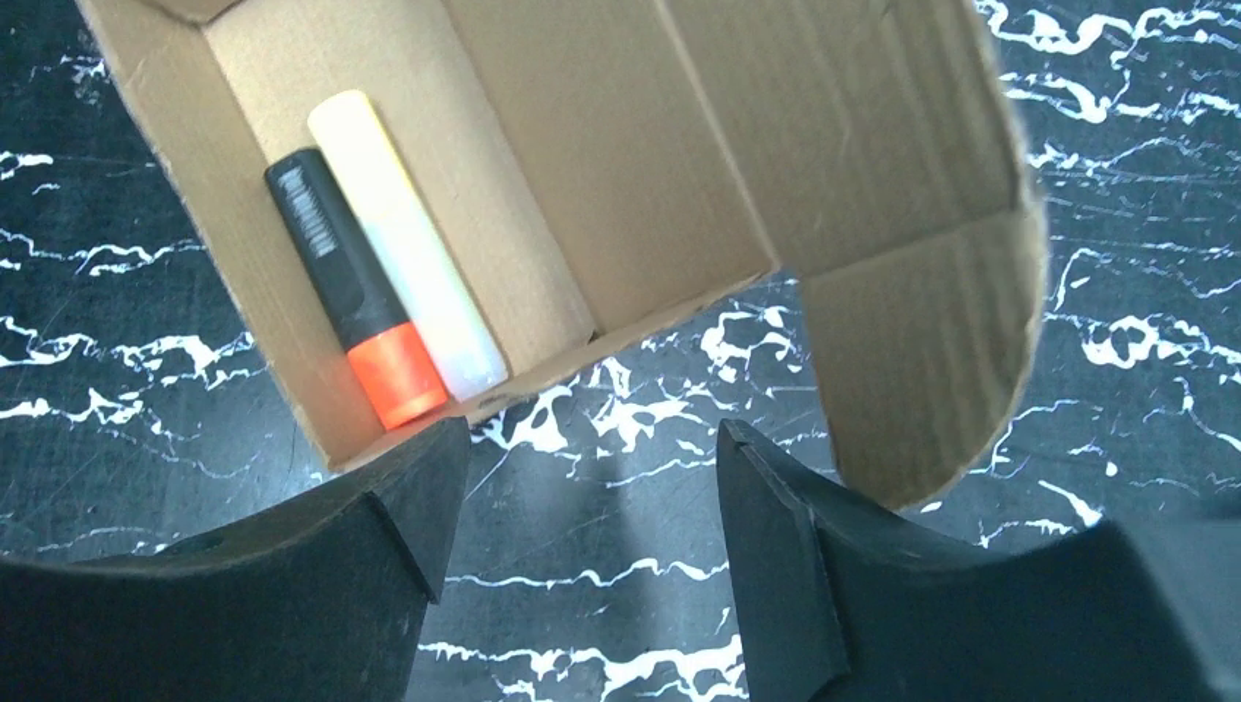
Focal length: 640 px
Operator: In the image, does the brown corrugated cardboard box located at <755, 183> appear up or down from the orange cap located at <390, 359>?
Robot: up
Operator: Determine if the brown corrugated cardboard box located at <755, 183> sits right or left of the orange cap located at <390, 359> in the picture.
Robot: right
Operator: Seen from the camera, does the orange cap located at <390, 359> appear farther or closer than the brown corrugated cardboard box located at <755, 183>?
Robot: farther
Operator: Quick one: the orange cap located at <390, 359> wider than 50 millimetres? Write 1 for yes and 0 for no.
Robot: 0
